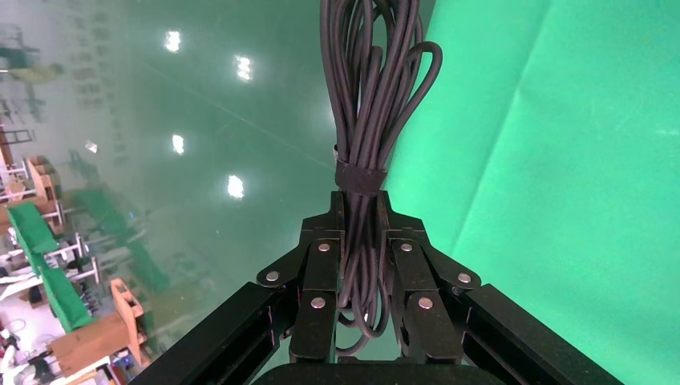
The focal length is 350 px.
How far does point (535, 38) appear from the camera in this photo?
315 millimetres

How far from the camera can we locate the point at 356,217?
15.3cm

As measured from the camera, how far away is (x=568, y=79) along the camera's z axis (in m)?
0.308

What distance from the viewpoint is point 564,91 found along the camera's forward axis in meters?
0.313

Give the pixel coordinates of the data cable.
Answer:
(366,97)
